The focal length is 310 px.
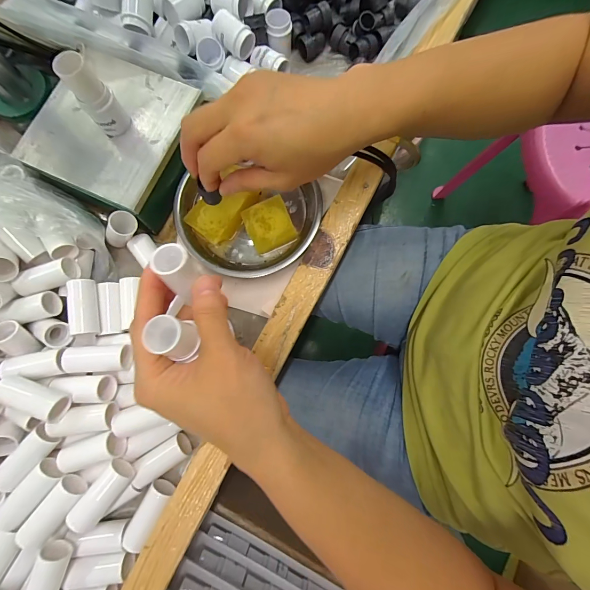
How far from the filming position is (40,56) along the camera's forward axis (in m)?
0.296

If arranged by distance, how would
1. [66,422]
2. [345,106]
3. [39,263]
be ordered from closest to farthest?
[345,106]
[66,422]
[39,263]

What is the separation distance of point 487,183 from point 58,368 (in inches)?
42.56

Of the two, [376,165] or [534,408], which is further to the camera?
[376,165]

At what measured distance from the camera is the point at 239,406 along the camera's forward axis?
0.556 ft

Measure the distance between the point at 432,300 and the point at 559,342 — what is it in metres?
0.159

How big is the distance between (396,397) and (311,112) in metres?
0.322

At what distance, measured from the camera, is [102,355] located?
0.819ft

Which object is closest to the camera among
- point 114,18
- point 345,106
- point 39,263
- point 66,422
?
point 345,106

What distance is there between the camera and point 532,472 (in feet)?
0.651

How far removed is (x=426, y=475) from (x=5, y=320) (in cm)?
41.6

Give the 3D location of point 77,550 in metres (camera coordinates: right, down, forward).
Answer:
(-0.165, 0.194, 0.238)

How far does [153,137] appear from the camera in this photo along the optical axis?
265mm

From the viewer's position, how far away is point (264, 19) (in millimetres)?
300

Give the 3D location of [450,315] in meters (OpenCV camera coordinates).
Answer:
(0.159, 0.021, 0.320)

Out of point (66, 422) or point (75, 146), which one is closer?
point (66, 422)

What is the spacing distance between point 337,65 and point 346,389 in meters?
0.374

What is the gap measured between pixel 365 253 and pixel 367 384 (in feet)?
0.554

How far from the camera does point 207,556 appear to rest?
36.7 cm

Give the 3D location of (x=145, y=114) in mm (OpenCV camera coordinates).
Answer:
(-129, -156, 271)

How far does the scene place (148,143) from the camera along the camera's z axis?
0.263 metres

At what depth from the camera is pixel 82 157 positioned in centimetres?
26.3

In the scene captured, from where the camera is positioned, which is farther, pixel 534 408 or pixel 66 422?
pixel 66 422
